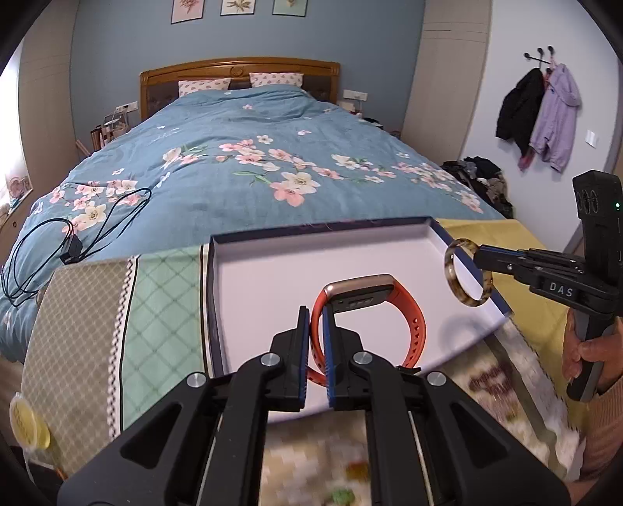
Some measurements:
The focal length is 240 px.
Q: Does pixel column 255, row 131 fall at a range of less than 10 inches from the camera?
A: No.
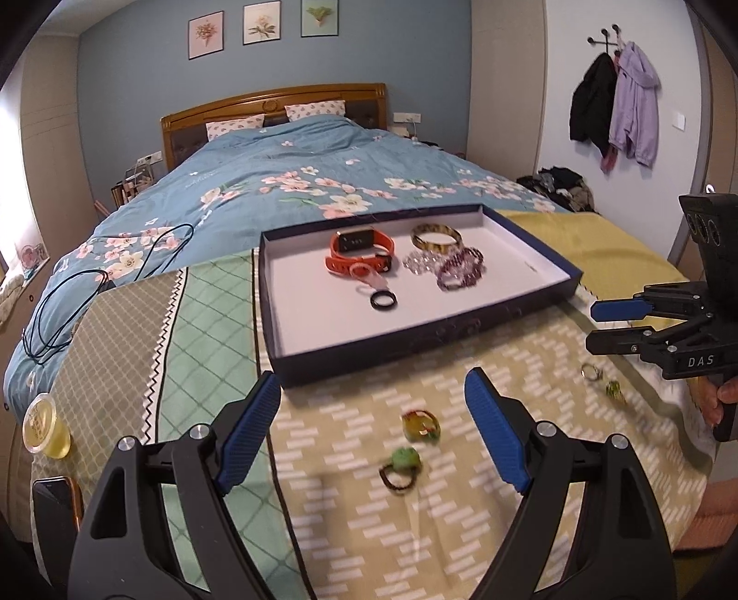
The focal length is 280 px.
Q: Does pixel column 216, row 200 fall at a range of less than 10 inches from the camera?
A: No.
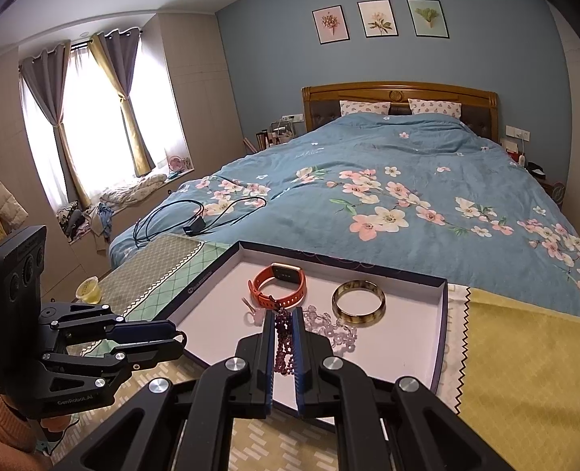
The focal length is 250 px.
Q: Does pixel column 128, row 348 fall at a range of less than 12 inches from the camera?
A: Yes.
